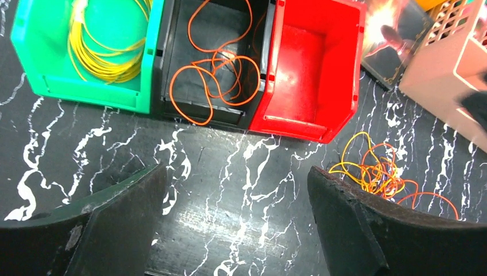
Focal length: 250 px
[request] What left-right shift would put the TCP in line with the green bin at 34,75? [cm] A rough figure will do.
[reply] left 20 cm
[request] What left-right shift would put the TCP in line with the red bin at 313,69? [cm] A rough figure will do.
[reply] right 12 cm
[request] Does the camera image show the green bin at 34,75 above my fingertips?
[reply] yes
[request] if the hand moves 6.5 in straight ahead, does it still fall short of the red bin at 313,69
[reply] yes
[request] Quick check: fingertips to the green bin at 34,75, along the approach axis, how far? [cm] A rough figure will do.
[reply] approximately 13 cm
